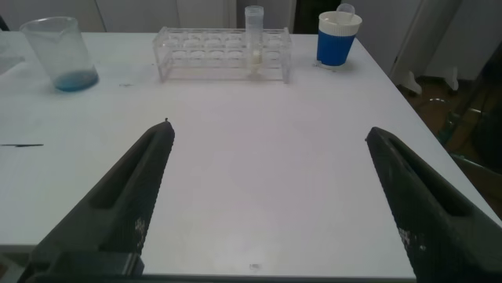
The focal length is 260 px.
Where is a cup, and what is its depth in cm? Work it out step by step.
Pixel: (337, 34)
Opposite edges: (318, 37), (353, 40)
Size in the image = sqrt((353 - 318)^2 + (40 - 37)^2) = 35 px
Real size: about 6.3 cm
Depth = focal length * real size / size in the image = 260 * 6.3 / 35 = 46.8 cm
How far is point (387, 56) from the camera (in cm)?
151.9
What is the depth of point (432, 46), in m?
1.648
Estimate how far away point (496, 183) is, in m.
1.186
